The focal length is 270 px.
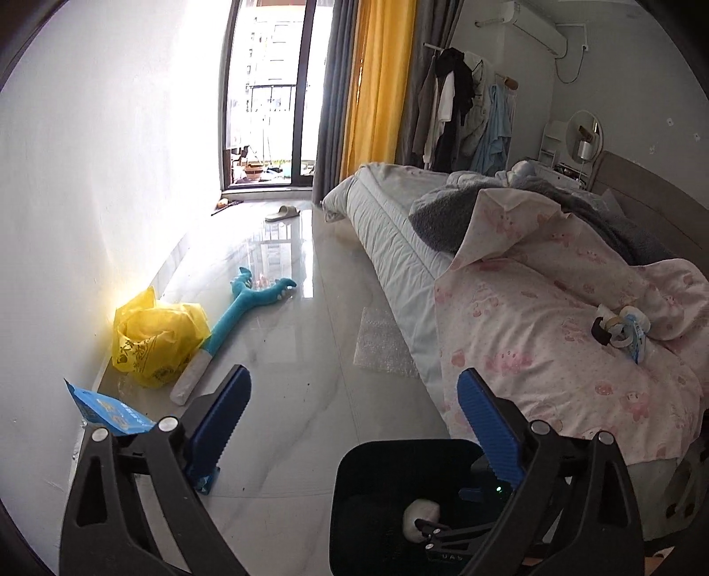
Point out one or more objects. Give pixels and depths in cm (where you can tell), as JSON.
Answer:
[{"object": "teal plush toy", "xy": [230, 315], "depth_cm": 84.0}, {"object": "bed", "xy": [554, 337], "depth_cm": 29.1}, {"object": "tape roll", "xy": [609, 335]}, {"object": "yellow plastic bag", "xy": [155, 341], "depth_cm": 57.0}]

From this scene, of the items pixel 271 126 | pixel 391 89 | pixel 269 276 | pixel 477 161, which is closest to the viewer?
pixel 269 276

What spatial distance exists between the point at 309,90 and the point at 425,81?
885 mm

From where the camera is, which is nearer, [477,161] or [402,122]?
[402,122]

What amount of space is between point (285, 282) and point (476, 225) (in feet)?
2.563

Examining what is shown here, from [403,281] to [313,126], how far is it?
6.021 ft

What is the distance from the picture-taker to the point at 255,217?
1659mm

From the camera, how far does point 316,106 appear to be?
176.4 cm

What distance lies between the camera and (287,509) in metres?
0.432

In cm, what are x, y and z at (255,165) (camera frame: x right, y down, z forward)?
(-105.3, -140.2, 260.7)

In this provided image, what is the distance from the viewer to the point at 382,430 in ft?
2.034

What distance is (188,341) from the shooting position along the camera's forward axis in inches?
26.52

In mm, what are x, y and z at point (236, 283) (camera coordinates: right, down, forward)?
(-446, -40, 988)

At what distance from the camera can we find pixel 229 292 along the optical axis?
1.006 meters

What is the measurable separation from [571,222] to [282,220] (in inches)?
61.22

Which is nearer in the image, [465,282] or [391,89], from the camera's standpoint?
[465,282]

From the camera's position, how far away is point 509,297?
0.366m

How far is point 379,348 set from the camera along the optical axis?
84.9cm
